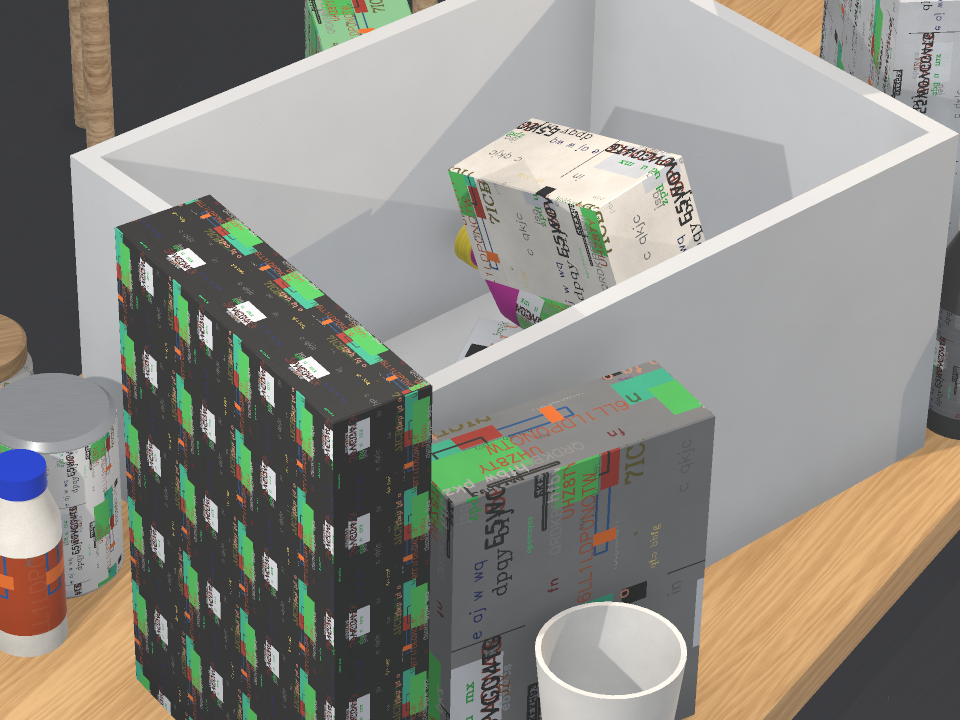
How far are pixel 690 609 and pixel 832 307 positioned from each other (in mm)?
220

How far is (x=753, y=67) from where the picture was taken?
2120 mm

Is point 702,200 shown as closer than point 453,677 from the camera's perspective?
No

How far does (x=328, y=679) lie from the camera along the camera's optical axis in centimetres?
175.1

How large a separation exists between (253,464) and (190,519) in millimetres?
98

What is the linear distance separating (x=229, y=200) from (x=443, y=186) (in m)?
0.174

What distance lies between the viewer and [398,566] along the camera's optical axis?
1732 mm

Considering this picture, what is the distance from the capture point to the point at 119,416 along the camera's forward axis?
205.6 centimetres

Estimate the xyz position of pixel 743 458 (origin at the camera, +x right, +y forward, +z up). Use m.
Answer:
(0.149, 2.024, -0.056)

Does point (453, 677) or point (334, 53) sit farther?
point (334, 53)

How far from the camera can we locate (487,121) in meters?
2.194

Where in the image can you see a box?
(268,484)

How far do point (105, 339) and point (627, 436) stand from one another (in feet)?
1.207

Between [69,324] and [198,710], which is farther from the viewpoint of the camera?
[69,324]

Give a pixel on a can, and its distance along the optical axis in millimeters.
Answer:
(73, 466), 1960 millimeters

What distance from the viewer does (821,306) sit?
200.8 cm

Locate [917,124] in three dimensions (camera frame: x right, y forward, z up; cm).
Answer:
(24.8, 203.0, 13.4)

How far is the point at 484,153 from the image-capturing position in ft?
6.937

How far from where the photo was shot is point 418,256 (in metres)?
2.208
